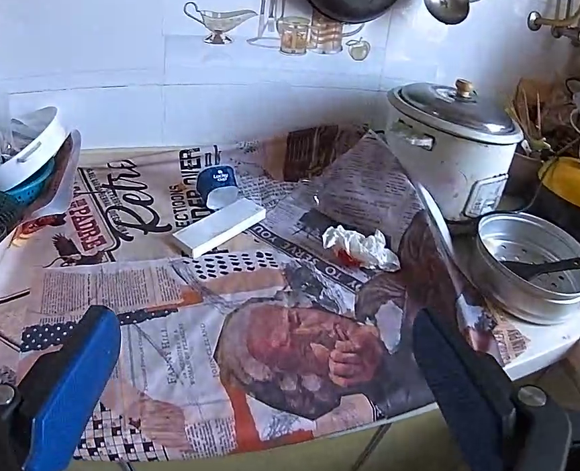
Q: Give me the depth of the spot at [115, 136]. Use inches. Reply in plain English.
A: Its depth is about 29 inches.
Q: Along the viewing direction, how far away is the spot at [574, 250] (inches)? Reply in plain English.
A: Around 24 inches.
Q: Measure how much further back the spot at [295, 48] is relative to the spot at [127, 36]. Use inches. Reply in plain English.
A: The gap is 4 inches.
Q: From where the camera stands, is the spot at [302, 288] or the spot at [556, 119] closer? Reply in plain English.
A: The nearer one is the spot at [302, 288].
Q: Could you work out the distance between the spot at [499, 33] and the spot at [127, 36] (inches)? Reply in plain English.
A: Around 33 inches, point to point.
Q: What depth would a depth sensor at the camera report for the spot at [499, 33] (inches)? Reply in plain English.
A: Roughly 32 inches.
